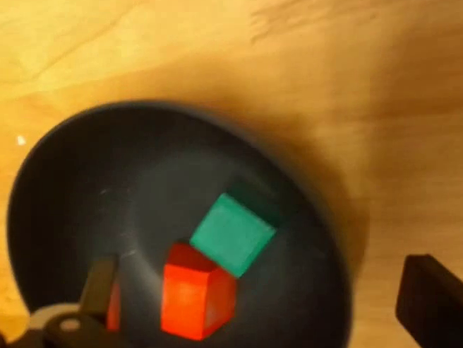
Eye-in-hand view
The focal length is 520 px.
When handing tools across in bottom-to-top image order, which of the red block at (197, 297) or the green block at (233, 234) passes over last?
the green block
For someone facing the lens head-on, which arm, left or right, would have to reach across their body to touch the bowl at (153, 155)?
left
